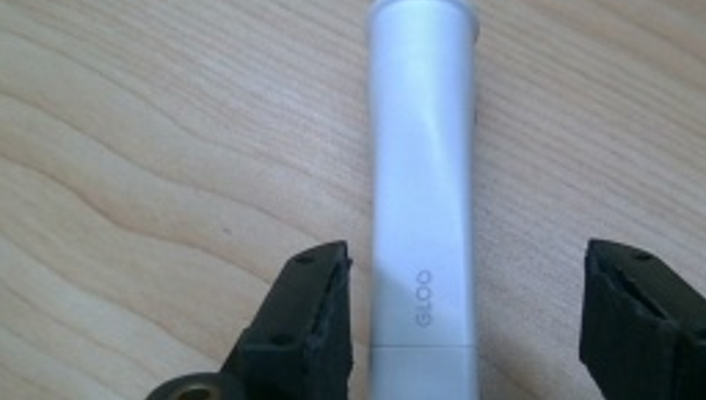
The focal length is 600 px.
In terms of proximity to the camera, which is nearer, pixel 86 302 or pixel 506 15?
pixel 86 302

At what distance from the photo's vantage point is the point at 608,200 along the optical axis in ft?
0.442

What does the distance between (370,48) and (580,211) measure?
60mm

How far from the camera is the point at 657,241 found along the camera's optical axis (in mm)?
129

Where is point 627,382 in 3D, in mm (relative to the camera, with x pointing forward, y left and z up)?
(76, -37, -25)

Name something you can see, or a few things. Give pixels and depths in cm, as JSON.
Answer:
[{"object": "white glue stick", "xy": [426, 216], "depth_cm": 11.3}]

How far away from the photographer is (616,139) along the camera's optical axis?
14.2cm

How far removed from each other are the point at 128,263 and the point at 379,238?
0.059 m

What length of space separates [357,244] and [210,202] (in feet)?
0.115

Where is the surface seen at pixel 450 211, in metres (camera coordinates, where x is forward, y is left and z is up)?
(0.114, -0.019, -0.002)

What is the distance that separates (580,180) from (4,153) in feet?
0.444

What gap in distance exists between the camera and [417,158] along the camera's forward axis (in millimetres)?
118

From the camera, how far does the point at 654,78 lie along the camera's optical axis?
14.8 centimetres

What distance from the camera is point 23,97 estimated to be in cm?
15.7

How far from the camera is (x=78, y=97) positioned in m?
0.156

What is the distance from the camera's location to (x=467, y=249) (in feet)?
0.365

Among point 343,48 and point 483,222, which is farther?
point 343,48

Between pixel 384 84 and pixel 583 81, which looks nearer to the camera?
pixel 384 84
